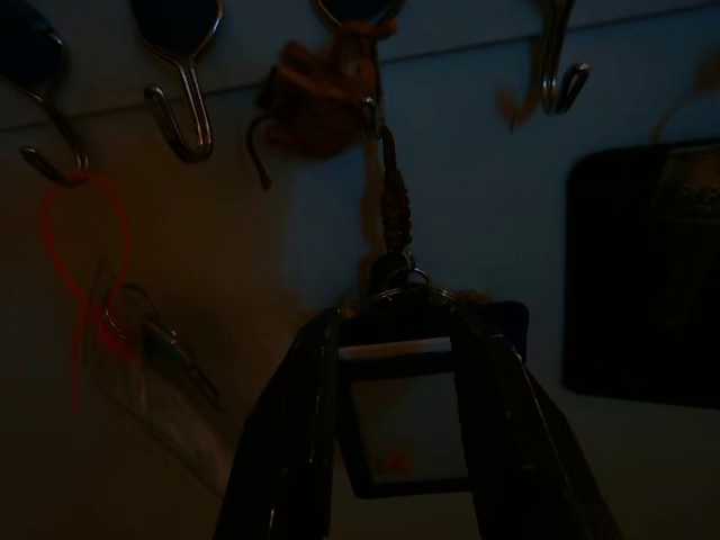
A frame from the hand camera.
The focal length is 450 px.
<question>Find the distance between the surface at x=520, y=111 and the surface at x=563, y=294. Measure in centimetres. Digits only.</question>
<answer>5.9</answer>
<question>Of the two, the surface at x=366, y=150 and the surface at x=563, y=294, which one is farther back?</question>
<answer>surface at x=563, y=294</answer>
<question>Give the depth of the surface at x=332, y=345 relative to the camera. Measure in centimetres. Digits only.</question>
<answer>9.1</answer>
